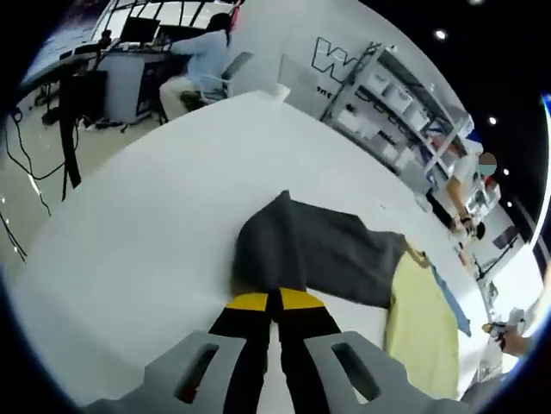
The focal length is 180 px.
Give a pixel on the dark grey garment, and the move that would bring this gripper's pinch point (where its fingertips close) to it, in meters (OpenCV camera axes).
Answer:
(318, 250), offset (0.044, -0.005, 0.060)

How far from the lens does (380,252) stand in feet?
0.79

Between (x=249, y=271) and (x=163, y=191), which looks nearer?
(x=249, y=271)

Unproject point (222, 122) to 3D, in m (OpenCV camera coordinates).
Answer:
(-0.112, -0.167, 0.323)

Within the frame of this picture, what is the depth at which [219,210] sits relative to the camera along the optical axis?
0.18 meters

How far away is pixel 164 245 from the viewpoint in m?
0.12

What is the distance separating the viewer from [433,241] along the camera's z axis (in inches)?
20.30

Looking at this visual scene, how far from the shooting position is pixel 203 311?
4.20 inches

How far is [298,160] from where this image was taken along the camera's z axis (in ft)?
1.15

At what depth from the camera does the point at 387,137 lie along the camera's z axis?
229.0cm

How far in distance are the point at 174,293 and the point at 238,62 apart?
2.04 meters

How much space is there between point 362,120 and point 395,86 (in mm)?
638

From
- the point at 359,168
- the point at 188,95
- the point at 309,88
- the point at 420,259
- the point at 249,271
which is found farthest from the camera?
the point at 188,95

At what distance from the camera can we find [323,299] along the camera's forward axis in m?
0.16

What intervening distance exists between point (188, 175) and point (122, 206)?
0.282 ft

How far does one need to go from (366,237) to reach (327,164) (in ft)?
0.76

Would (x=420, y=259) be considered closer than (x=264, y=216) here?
No

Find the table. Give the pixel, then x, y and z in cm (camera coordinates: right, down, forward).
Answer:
(155, 215), at (-11.1, 0.8, 13.7)

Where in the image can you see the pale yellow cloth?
[422, 328]

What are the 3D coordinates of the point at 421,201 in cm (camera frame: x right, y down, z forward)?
(81.0, -3.0, 81.1)
